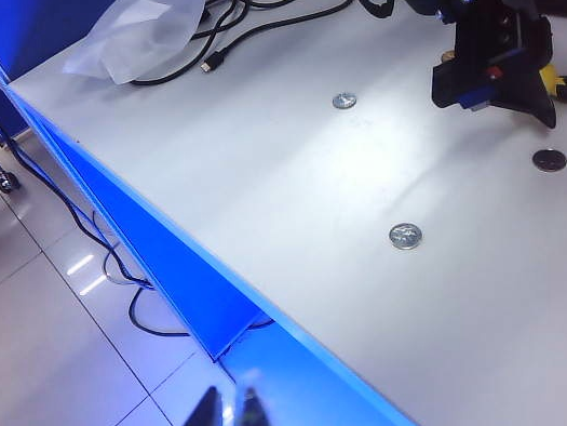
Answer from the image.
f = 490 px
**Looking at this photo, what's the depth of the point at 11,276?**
138.8 centimeters

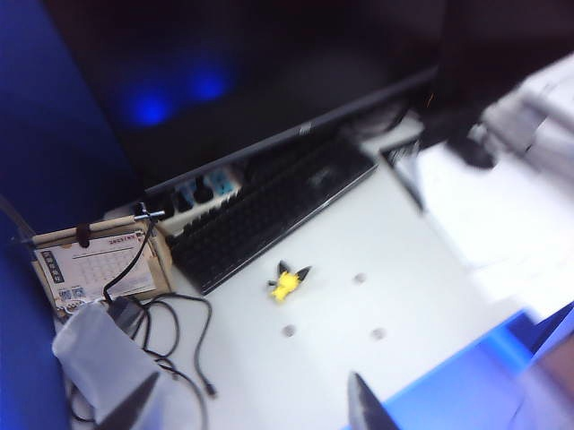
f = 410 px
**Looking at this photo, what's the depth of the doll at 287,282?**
68.8 centimeters

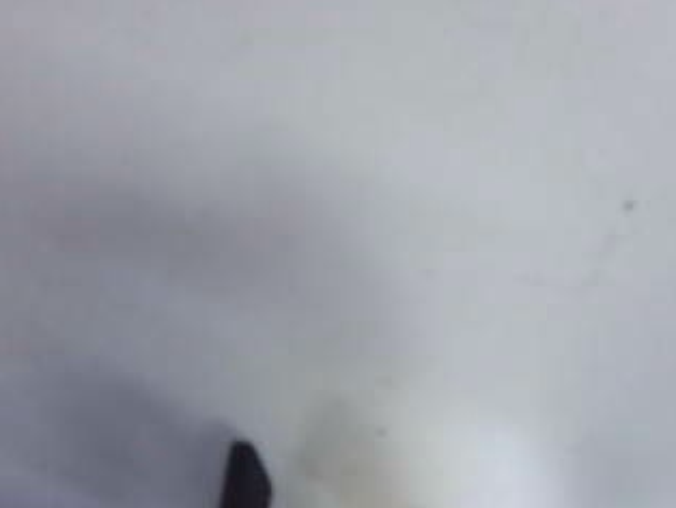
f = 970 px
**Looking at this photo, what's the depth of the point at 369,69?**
10.4 centimeters

